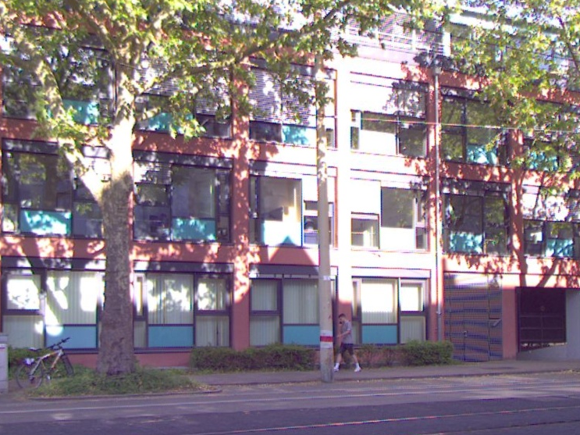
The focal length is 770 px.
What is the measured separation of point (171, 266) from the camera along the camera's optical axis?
2373cm

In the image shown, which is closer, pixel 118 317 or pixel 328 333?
pixel 118 317

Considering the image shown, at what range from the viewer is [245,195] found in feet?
81.7

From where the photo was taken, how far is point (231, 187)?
2447cm

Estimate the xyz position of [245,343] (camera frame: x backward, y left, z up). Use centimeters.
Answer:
(-2262, 133, -359)

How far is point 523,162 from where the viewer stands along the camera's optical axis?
98.1 feet

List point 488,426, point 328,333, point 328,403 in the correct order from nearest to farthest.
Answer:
point 488,426 < point 328,403 < point 328,333

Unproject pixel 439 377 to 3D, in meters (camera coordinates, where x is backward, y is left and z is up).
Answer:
(-19.60, -3.86, -3.96)

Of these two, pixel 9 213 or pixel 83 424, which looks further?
pixel 9 213

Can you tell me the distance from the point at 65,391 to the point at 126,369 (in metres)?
1.61

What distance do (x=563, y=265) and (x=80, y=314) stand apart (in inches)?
734

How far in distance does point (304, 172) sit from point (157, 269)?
19.1ft

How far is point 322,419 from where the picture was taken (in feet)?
32.5

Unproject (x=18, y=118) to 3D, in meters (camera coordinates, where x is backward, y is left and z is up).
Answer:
(-21.84, 7.68, 2.68)

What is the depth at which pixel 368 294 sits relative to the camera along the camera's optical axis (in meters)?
26.9

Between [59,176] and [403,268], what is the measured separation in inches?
489

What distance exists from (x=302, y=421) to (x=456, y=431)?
2024mm

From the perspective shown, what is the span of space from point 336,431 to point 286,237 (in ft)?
53.6

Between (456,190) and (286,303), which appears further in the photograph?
(456,190)

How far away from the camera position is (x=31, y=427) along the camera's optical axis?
9.40 metres

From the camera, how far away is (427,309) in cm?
2730

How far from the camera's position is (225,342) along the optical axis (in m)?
22.2

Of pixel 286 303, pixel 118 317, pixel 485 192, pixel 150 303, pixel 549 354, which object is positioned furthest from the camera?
pixel 485 192
